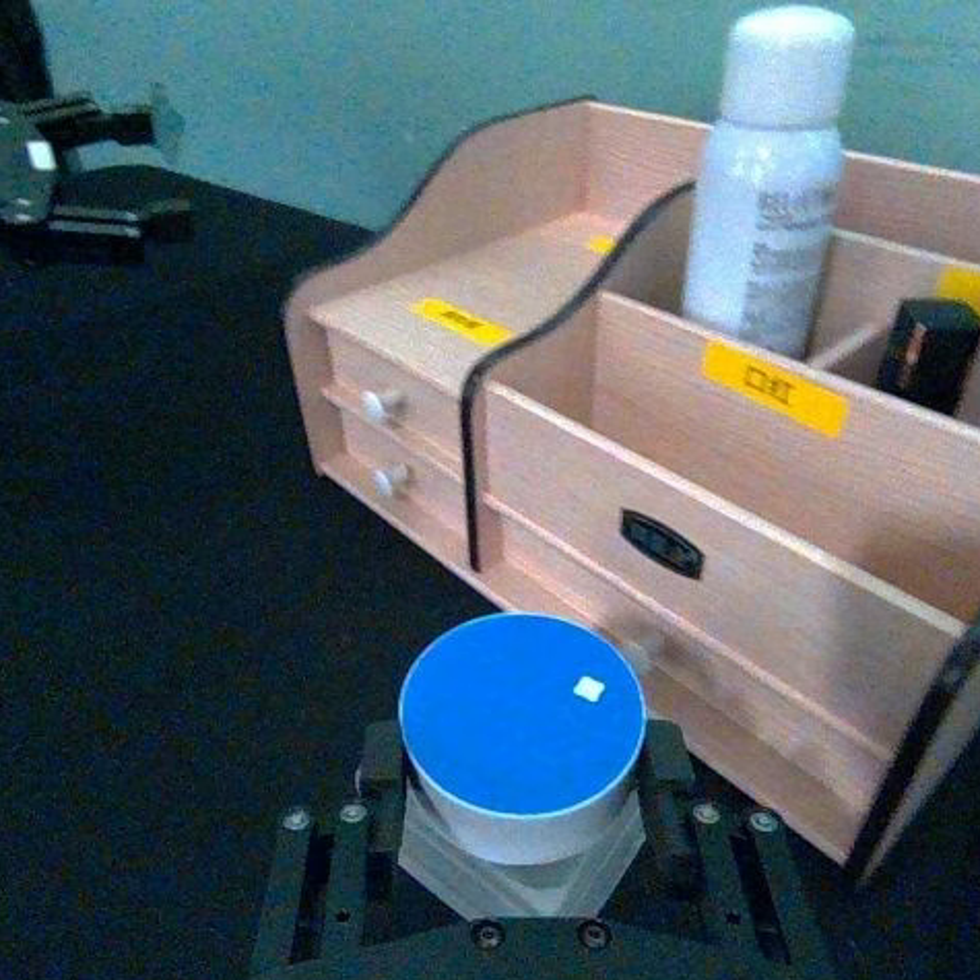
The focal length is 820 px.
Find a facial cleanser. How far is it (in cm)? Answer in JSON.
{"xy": [770, 186], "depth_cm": 24.3}
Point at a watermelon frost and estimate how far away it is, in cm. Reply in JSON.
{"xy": [516, 723], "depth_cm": 15.2}
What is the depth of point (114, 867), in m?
0.24
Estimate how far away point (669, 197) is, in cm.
30.1
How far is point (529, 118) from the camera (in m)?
0.38
